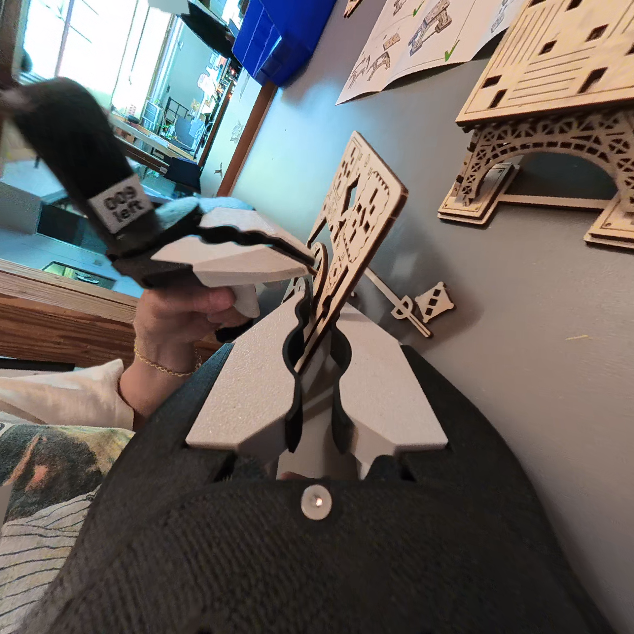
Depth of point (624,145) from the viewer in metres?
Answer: about 0.066 m
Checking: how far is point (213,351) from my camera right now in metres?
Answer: about 0.832 m
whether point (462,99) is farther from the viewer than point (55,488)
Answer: no
